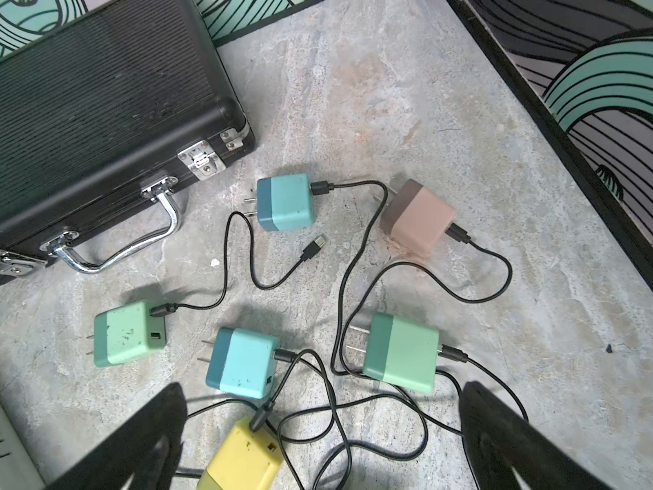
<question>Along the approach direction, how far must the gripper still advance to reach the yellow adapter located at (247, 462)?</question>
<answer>Approximately 4.0 cm</answer>
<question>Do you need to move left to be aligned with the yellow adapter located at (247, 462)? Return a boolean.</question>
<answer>True</answer>
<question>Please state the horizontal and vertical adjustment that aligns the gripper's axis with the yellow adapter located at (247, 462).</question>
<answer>Left 4.8 cm; down 11.7 cm</answer>
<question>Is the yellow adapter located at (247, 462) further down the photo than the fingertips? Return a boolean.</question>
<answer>True</answer>
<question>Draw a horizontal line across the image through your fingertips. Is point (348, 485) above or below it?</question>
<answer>Below</answer>
